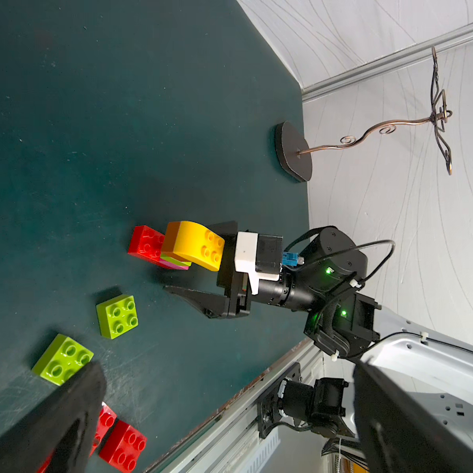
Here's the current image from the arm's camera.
Turned a quarter turn counterclockwise, would the lime green brick at x=66, y=357 sit above the yellow brick at x=194, y=243 in the picture?
A: no
B: yes
Answer: A
In a pixel editor, which arrow, left or right, would you hold to drag a marker placed on the yellow brick at x=194, y=243 over to the lime green brick at x=66, y=357?
A: right
B: left
Answer: B
